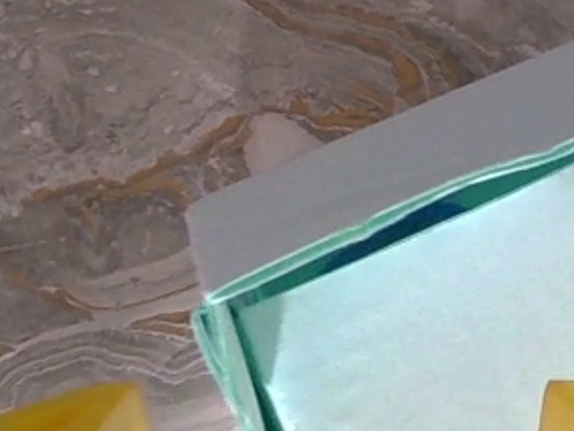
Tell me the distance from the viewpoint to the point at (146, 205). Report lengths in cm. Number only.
21.5

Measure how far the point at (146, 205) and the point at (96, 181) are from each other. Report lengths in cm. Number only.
1.5

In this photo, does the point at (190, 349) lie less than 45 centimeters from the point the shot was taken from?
yes

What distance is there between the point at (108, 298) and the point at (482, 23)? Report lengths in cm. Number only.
12.8

